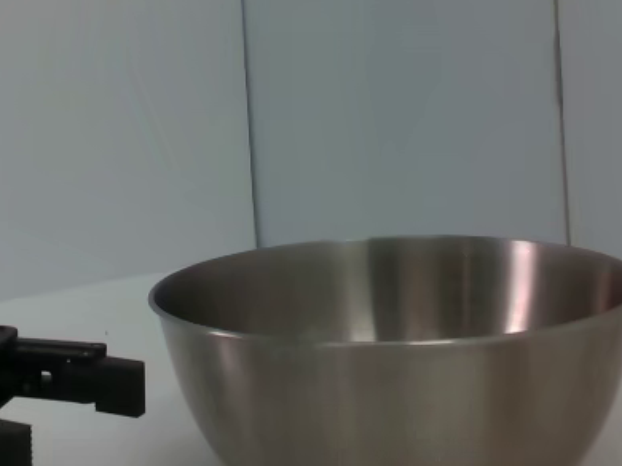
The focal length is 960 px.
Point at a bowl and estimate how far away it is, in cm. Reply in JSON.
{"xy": [380, 380], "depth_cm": 35.8}
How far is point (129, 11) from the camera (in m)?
0.956
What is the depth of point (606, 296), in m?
0.442
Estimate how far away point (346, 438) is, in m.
0.371
